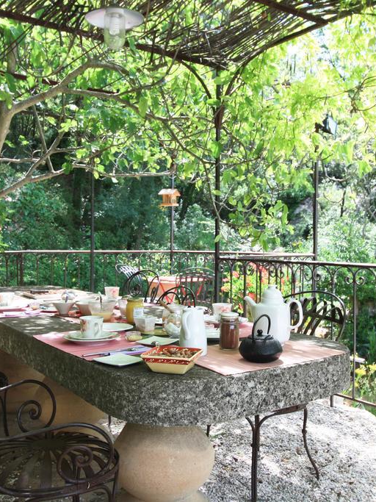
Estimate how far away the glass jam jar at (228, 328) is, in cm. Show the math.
Endpoints: (229, 312), (229, 349)
True size ≈ 14.4 cm
Apparent size = 349 - 312 = 37 px
Focal length ≈ 490 px
Distance from the camera = focal length × true size / apparent size = 490 × 14.4 / 37 = 190.7 cm
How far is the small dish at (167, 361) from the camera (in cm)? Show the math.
Endpoints: (140, 356), (196, 360)
True size ≈ 17.3 cm
Apparent size = √((196 - 140)² + (360 - 356)²) = 56 px
Distance from the camera = focal length × true size / apparent size = 490 × 17.3 / 56 = 151.4 cm
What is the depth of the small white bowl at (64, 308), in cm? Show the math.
Endpoints: (52, 304), (74, 304)
True size ≈ 11.4 cm
Apparent size = 74 - 52 = 22 px
Distance from the camera = focal length × true size / apparent size = 490 × 11.4 / 22 = 253.9 cm
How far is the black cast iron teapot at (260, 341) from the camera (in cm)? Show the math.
Endpoints: (262, 314), (262, 363)
True size ≈ 16.5 cm
Apparent size = 363 - 314 = 49 px
Distance from the camera = focal length × true size / apparent size = 490 × 16.5 / 49 = 165.0 cm
